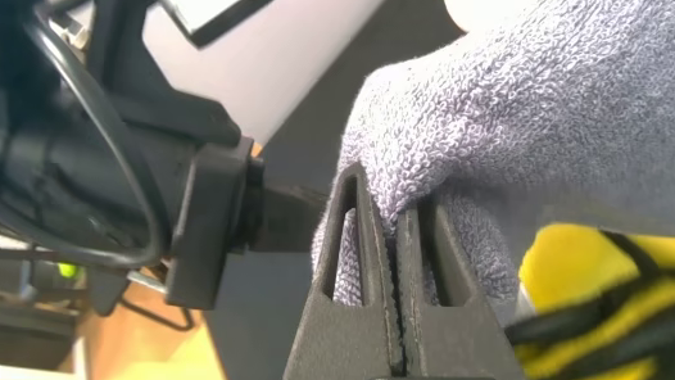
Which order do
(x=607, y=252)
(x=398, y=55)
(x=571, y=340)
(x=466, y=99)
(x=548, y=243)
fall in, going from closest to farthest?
1. (x=466, y=99)
2. (x=571, y=340)
3. (x=607, y=252)
4. (x=548, y=243)
5. (x=398, y=55)

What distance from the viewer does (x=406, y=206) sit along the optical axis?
106 mm

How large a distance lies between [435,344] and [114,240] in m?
0.126

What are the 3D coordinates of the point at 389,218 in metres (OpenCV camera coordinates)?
(0.013, 0.007, 0.106)

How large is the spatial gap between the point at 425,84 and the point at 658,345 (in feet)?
0.687

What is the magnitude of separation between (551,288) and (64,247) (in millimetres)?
265

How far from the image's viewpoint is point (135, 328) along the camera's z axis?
6.232 ft

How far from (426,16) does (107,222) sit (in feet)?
1.686

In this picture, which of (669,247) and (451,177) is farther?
(669,247)

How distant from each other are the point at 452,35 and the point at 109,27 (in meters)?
0.440

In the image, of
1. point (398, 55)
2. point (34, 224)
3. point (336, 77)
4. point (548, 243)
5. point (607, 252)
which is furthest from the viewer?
point (336, 77)

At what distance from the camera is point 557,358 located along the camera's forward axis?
0.757 ft

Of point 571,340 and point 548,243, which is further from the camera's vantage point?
point 548,243

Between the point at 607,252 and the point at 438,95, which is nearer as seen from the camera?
the point at 438,95

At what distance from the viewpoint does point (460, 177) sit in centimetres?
11.2

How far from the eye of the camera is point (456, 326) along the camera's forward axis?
7.9 cm

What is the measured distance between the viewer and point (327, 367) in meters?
0.073

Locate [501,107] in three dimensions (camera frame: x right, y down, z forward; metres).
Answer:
(0.040, -0.020, 0.101)

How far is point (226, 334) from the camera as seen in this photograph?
1.672ft

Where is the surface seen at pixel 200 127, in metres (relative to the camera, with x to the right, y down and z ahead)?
(-0.053, -0.024, 0.162)

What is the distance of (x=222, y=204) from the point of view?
13.8 centimetres

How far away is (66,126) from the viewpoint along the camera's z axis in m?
0.156

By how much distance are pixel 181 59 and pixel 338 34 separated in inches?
9.19
